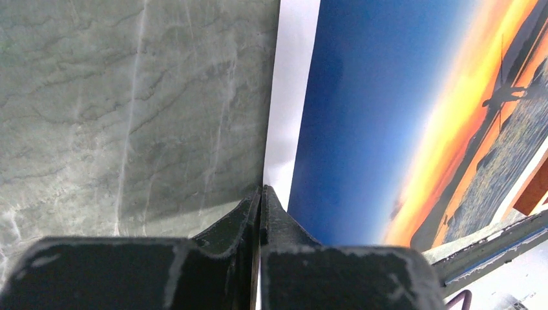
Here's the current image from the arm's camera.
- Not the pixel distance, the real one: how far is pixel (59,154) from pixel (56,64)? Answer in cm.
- 3.3 cm.
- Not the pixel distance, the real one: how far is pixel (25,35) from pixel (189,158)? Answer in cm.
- 6.7 cm.
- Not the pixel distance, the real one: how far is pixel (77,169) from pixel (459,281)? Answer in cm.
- 48.7 cm.
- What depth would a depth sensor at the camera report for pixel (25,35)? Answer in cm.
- 8.1 cm.
